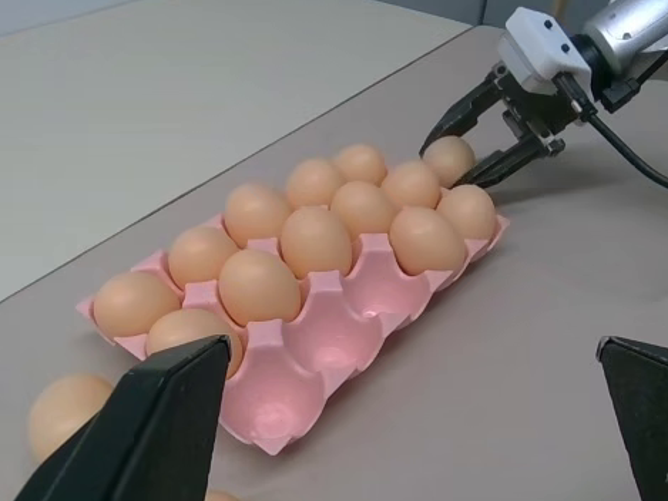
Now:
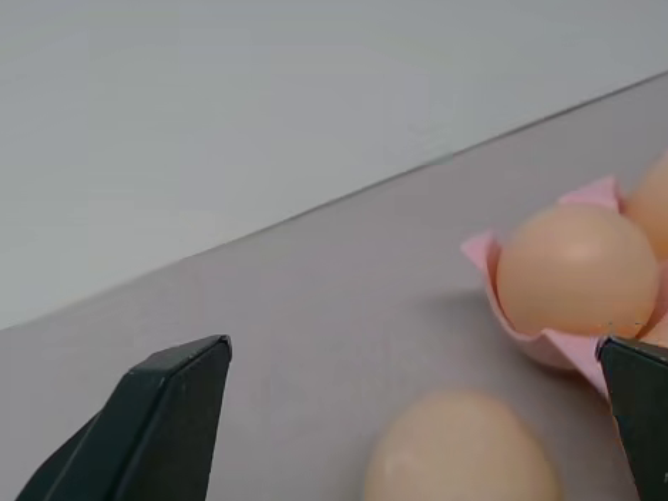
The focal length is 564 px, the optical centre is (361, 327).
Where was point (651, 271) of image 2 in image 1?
[163, 299]
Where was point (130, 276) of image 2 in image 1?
out of view
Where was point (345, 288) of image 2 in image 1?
[26, 343]
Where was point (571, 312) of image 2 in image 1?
[120, 328]
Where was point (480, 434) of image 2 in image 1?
[71, 391]
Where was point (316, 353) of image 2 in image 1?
[11, 383]
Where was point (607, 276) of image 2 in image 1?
[134, 308]
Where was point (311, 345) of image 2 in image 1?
[7, 380]
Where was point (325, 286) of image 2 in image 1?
[14, 345]
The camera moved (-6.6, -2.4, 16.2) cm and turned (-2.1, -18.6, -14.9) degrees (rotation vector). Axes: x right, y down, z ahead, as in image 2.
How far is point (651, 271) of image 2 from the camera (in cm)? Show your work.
Same point in image 1: (163, 299)
Lens distortion: small
Corrected for the turn = (163, 299) rotated by (2.1, 18.6, 14.9) degrees = (367, 256)
Disparity in x = 367 - 651 = -284 px
Pixels from centre = 367 - 361 = 6 px
Depth = (focal length × move right - pixels from centre × move ahead) / disparity = (564 × (-6.6) - 6 × 16.2) / (-284) = (-3722.4 - 97.2) / (-284) = -3819.6 / (-284) = 13.4 cm
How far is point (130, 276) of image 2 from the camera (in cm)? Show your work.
Same point in image 1: out of view, so can't triangulate
Depth ≈ 18.5 cm
